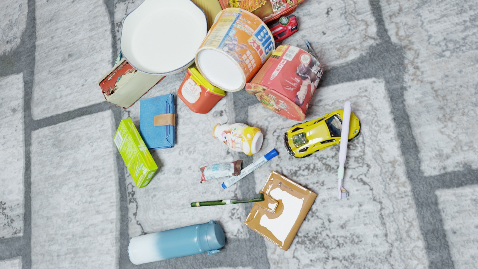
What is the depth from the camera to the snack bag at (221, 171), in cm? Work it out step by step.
Edge pixels: (201, 174), (241, 166)
True size parallel to the image plane ≈ 9.1 cm
Size in the image = √((241 − 201)² + (174 − 166)²) = 41 px
Focal length ≈ 340 px
Depth = focal length × true size ÷ size in the image = 340 × 9.1 ÷ 41 = 75.5 cm
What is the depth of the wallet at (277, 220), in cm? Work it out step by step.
Edge pixels: (295, 182), (265, 238)
True size parallel to the image plane ≈ 13.1 cm
Size in the image = √((295 − 265)² + (238 − 182)²) = 64 px
Depth = focal length × true size ÷ size in the image = 340 × 13.1 ÷ 64 = 69.6 cm
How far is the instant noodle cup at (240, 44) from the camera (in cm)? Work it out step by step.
Edge pixels: (258, 16), (207, 80)
True size parallel to the image plane ≈ 17.2 cm
Size in the image = √((258 − 207)² + (80 − 16)²) = 82 px
Depth = focal length × true size ÷ size in the image = 340 × 17.2 ÷ 82 = 71.3 cm
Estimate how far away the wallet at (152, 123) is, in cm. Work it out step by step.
Edge pixels: (158, 96), (158, 149)
True size parallel to the image plane ≈ 13.1 cm
Size in the image = 149 − 96 = 53 px
Depth = focal length × true size ÷ size in the image = 340 × 13.1 ÷ 53 = 84.0 cm
